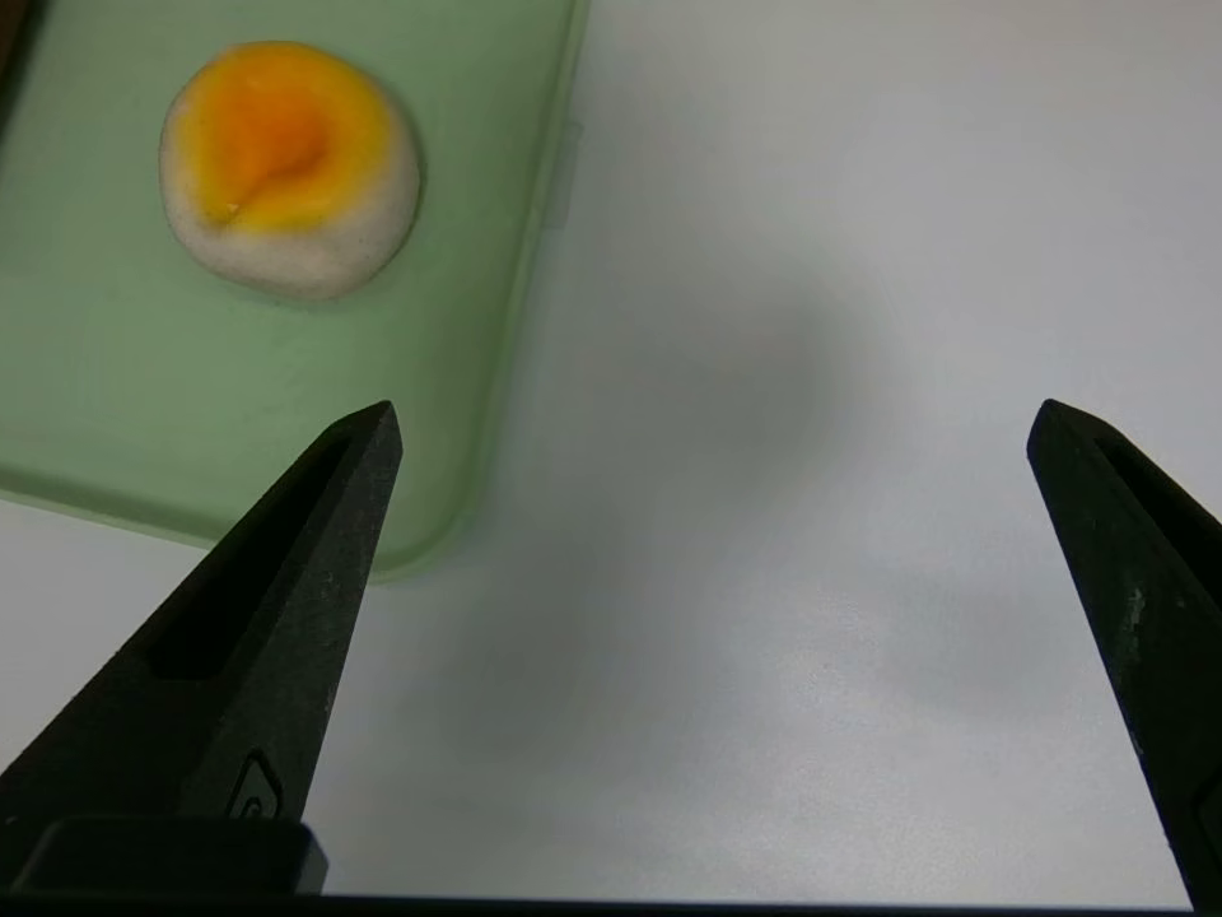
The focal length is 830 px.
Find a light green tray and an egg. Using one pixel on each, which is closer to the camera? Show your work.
Light green tray: at (59, 373), depth: about 24.6 cm
Egg: at (285, 142), depth: about 20.9 cm
Depths: 20.9 < 24.6
Closer: egg
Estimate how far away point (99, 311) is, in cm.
24.5
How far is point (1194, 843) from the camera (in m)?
0.077
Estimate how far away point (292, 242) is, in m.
0.209
